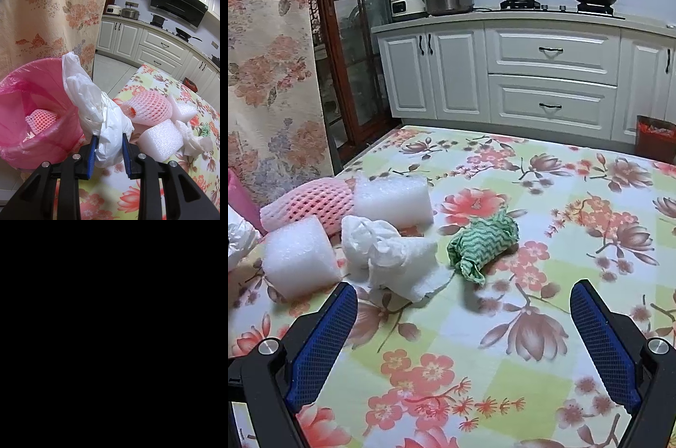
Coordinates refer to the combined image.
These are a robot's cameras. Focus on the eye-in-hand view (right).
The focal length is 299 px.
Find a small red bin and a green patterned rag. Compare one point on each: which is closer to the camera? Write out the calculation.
Small red bin: at (658, 138), depth ≈ 119.2 cm
Green patterned rag: at (485, 244), depth ≈ 26.4 cm
Depths: 26.4 < 119.2
Answer: green patterned rag
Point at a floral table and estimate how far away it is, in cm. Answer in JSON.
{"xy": [608, 275], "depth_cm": 25.5}
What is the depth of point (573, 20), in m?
1.20
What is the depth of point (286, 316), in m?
0.25
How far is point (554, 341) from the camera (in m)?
0.21
